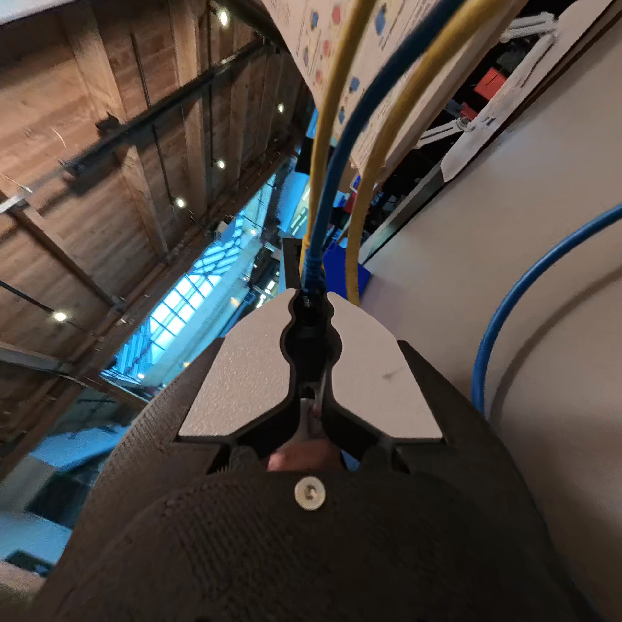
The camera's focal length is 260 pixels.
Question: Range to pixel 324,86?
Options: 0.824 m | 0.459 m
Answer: 0.459 m

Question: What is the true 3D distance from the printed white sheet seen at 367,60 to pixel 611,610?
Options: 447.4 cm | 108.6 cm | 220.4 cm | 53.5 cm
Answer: 53.5 cm

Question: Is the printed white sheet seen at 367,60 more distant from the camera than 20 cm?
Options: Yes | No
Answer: Yes

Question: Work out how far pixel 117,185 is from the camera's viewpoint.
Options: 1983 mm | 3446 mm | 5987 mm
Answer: 3446 mm

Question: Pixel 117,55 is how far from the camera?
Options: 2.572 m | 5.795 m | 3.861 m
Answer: 2.572 m

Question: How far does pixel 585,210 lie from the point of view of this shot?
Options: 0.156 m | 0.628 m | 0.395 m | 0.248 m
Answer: 0.156 m

